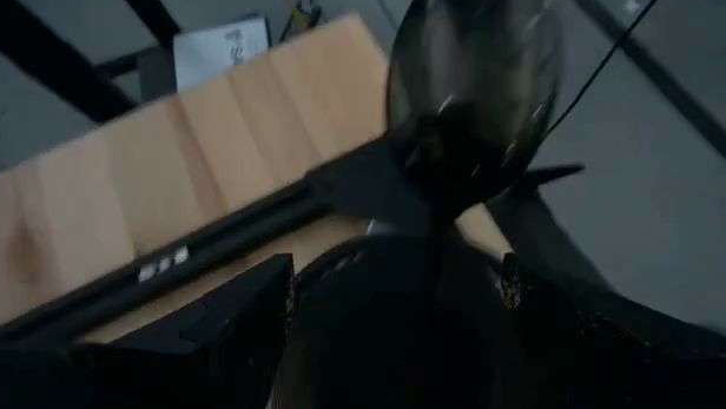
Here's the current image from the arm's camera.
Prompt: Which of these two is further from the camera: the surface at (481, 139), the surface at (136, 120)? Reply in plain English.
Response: It would be the surface at (136, 120).

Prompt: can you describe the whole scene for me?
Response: a light wooden surface with visible strips runs across the left and middle, with a long black bar lying diagonally over it. a rounded, see-through dark object sits near the top, and black gripper parts fill the bottom. behind it all there's a grey floor with some dark bars and a small white item with writing on it.

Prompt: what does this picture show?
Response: a dim close-up of black gripper parts and a dark, shiny rounded object over a pale wooden surface.

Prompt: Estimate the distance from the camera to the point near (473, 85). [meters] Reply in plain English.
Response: Its depth is about 0.082 metres.

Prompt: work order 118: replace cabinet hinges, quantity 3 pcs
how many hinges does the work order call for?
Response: it calls for 3 pcs.

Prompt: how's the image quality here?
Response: dark and blurry

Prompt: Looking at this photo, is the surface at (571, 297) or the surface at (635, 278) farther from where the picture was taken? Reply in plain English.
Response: It would be the surface at (635, 278).

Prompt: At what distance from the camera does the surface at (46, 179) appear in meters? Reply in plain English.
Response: The surface at (46, 179) sits about 0.256 metres away.

